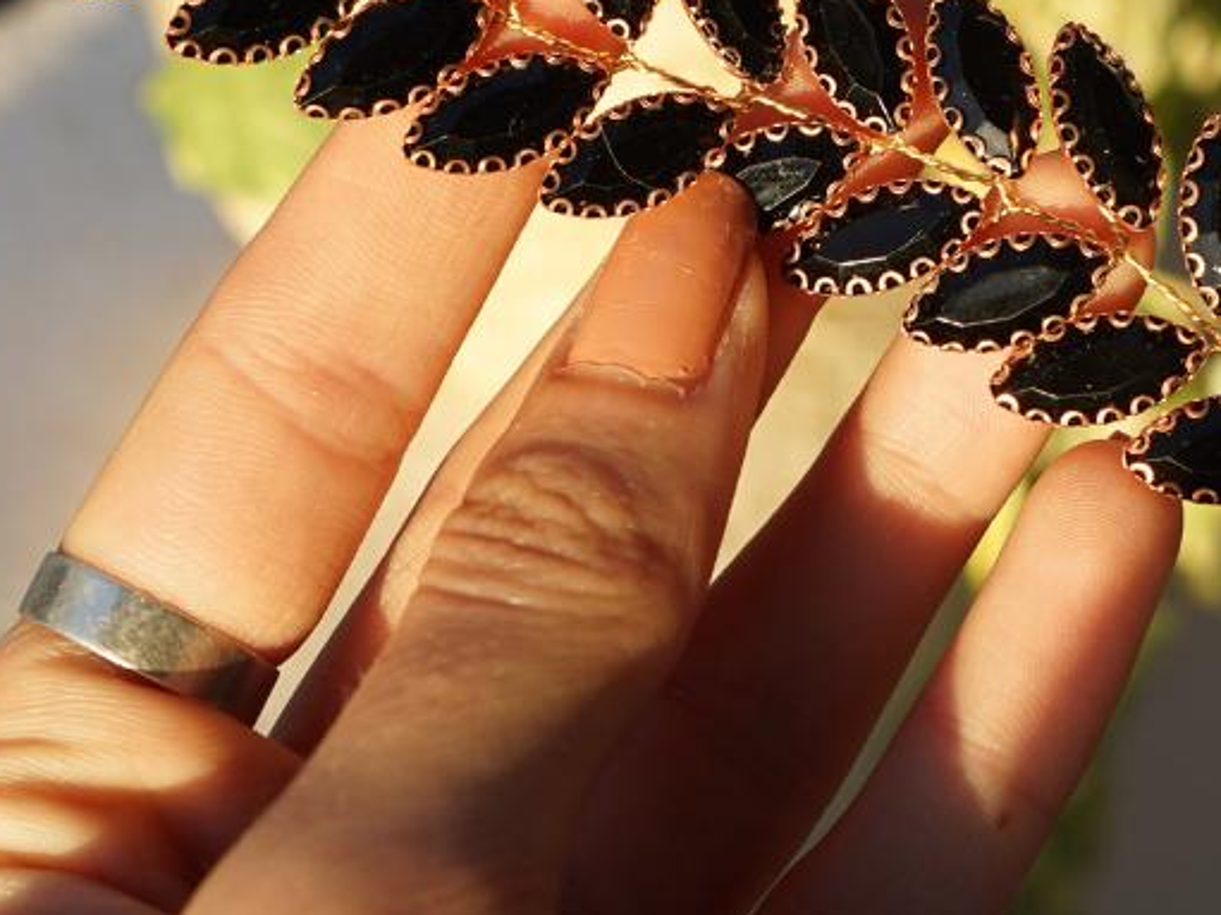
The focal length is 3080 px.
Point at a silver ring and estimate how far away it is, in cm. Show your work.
Position in the image: (146, 636)
Edges: (32, 579), (266, 696)
Size in pixels = √((266 − 32)² + (696 − 579)²) = 262 px
Actual size ≈ 2.0 cm
Depth = focal length × actual size / size in pixels = 3080 × 2.0 / 262 = 23.5 cm
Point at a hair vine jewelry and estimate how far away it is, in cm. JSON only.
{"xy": [808, 151], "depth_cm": 23.1}
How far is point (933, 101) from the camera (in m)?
0.236
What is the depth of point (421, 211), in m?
0.236
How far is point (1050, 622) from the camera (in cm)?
23.1
